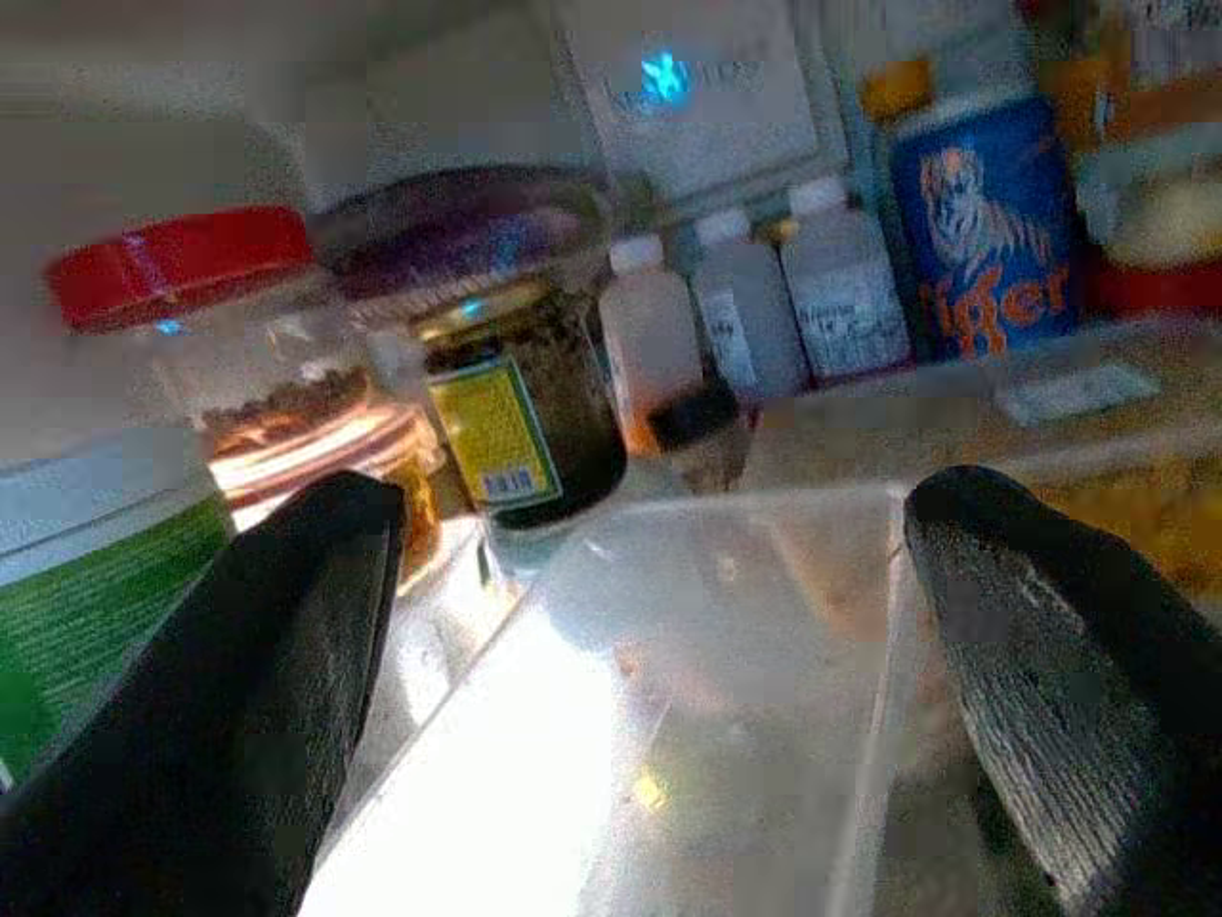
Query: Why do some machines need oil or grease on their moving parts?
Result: Lubrication reduces friction, so the parts move smoothly and wear out more slowly.
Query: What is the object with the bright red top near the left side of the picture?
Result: It is a clear jar with a red screw-on lid.
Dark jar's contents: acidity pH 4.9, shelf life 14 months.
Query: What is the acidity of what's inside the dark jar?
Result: pH 4.9
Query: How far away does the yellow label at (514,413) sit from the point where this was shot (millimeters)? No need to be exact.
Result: The depth is 271mm.
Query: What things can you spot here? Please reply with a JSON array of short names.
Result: ["jar with a red lid", "dark jar", "small white-capped bottles", "blue container", "clear plastic container", "green and white object", "black gripper fingers"]
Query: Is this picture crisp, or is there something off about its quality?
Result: Blurry and grainy, with bright glare
